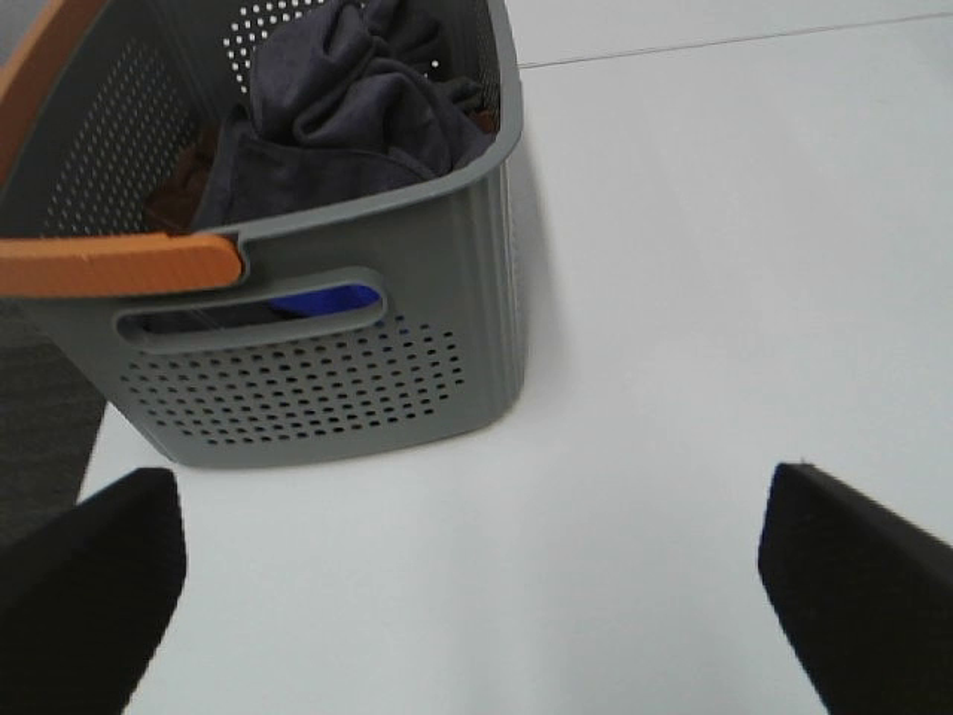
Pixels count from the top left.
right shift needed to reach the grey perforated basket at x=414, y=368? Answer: no
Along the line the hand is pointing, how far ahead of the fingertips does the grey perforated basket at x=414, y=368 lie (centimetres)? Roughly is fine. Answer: about 25 centimetres
